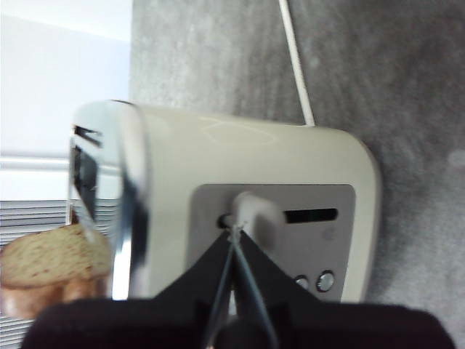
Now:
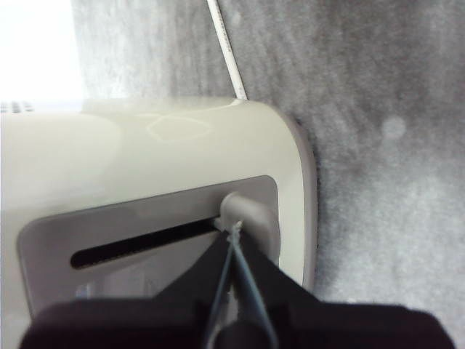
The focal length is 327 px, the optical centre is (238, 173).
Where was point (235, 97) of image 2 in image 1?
[303, 124]
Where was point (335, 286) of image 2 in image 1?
[387, 294]
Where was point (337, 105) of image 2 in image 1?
[407, 137]
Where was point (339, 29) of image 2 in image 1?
[415, 79]
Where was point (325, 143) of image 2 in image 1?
[391, 168]
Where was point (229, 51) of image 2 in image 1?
[304, 88]
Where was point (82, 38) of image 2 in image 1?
[139, 64]
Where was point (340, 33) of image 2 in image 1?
[415, 82]
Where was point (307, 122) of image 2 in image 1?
[376, 150]
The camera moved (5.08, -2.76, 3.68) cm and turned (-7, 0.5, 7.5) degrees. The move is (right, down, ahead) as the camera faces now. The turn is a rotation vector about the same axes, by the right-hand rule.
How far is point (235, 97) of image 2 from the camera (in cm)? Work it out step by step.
In image 1: (303, 124)
Lens distortion: small
Without the rotation = (303, 124) rotated by (7, -0.5, -7.5) degrees = (292, 74)
Parallax in x = 292 - 235 = 57 px
Pixels from centre = 292 - 238 = 54 px
Depth = (focal length × move right - pixels from centre × move ahead) / parallax = (327 × 5.08 - 54 × 3.68) / 57 = (1661.16 - 198.72) / 57 = 1462.44 / 57 = 25.7 cm
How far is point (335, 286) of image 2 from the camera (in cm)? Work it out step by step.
In image 1: (387, 294)
Lens distortion: small
Without the rotation = (387, 294) rotated by (7, -0.5, -7.5) degrees = (390, 231)
Parallax in x = 390 - 335 = 55 px
Pixels from centre = 390 - 238 = 152 px
Depth = (focal length × move right - pixels from centre × move ahead) / parallax = (327 × 5.08 - 152 × 3.68) / 55 = (1661.16 - 559.36) / 55 = 1101.8 / 55 = 20.0 cm
